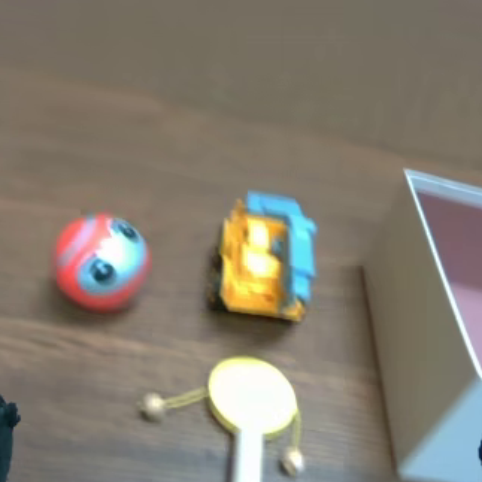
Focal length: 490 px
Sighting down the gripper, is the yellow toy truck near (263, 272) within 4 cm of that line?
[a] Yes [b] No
[b] No
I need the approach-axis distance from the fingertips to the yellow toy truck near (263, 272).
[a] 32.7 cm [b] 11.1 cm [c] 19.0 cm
[c] 19.0 cm
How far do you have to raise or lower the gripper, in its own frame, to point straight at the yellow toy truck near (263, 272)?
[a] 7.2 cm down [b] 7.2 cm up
[a] 7.2 cm down
